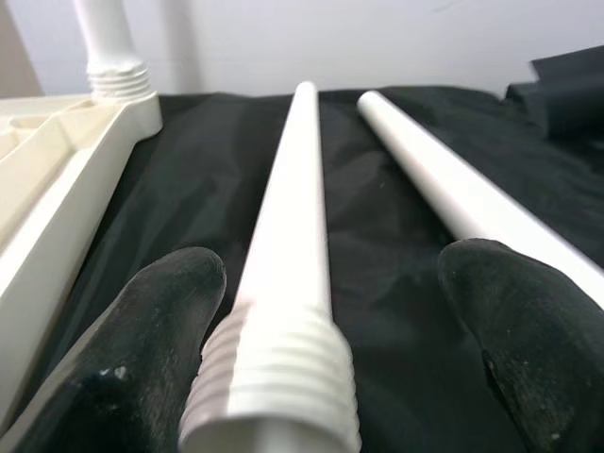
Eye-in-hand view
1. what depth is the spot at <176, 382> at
From the lens, the spot at <176, 382> is about 69 mm away.
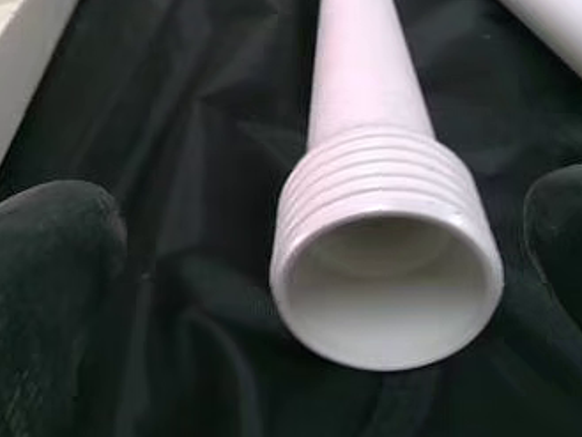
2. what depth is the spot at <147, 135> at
From the lens, the spot at <147, 135> is about 260 mm away.
